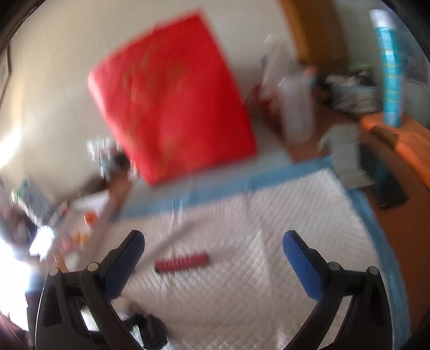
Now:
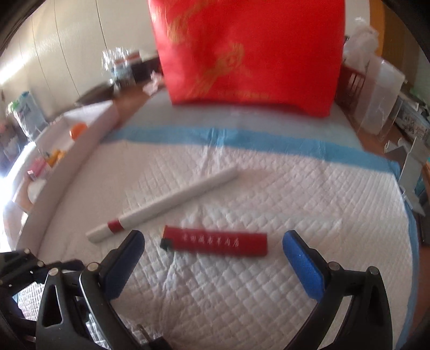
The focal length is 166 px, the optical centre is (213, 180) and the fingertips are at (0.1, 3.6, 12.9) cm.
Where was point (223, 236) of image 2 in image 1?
[184, 258]
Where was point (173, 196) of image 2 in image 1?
[158, 245]
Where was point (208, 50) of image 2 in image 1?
[155, 147]
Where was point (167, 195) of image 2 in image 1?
[155, 246]
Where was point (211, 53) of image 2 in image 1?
[157, 148]
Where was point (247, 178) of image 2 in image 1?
[197, 224]
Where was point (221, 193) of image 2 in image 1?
[183, 236]
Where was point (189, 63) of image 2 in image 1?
[148, 159]
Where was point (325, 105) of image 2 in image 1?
[249, 145]
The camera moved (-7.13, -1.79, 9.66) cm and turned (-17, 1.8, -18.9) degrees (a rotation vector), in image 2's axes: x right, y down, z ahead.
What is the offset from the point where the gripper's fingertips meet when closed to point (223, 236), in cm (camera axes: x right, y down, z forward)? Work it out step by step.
Match in image 1: (184, 258)
Lens distortion: too large to triangulate
Depth ≈ 11.1 cm
Right of the camera ≈ 0.7 cm
Down from the camera ≈ 3.9 cm
Offset = (right, down, depth) - fingertips = (0.7, 3.9, 11.1) - (0.1, 3.6, 12.9) = (0.6, 0.3, -1.8) cm
Is that point where the fingertips would close? yes
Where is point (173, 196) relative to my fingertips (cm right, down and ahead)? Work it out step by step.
Match in image 1: (158, 245)
Lens distortion: too large to triangulate
Depth ≈ 13.6 cm
Right of the camera = (x - centre x) * depth / focal length = (173 - 213) * 13.6 / 166 = -3.3 cm
Down from the camera = (y - centre y) * depth / focal length = (196 - 180) * 13.6 / 166 = 1.3 cm
Offset = (right, down, depth) - fingertips = (-3.3, 1.3, 13.6) - (0.1, 3.6, 12.9) = (-3.4, -2.3, 0.7) cm
Is that point where the fingertips would close? no
